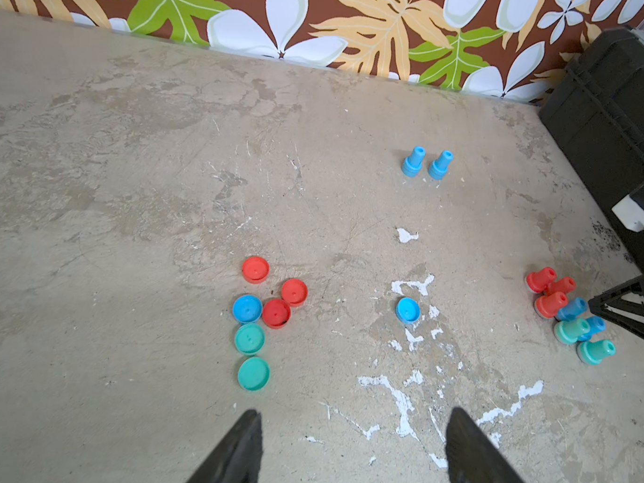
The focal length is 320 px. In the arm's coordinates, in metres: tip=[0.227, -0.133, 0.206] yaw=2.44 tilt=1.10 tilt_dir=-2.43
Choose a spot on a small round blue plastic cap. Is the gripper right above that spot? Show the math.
Small round blue plastic cap: at (247, 307)
Where the gripper would land: (284, 460)
Gap right in the picture ≈ -0.050 m
Gap up in the picture ≈ 0.113 m
Picture right, in the arm's axes = (cos(yaw), sin(yaw)) = (cos(2.44), sin(2.44)) = (-0.764, 0.645)
Picture up, in the arm's axes = (-sin(yaw), cos(yaw)) = (-0.645, -0.764)
Move = gap right × picture right + gap up × picture up = -0.050 × (-0.764, 0.645) + 0.113 × (-0.645, -0.764) = (-0.035, -0.119) m
New position = tip + move = (0.227, -0.133) + (-0.035, -0.119) = (0.192, -0.252) m
Distance to move = √((-0.035)² + (-0.119)²) = 0.124 m
Lined up (within 0.02 m)? 0.124 ≥ 0.02, so no
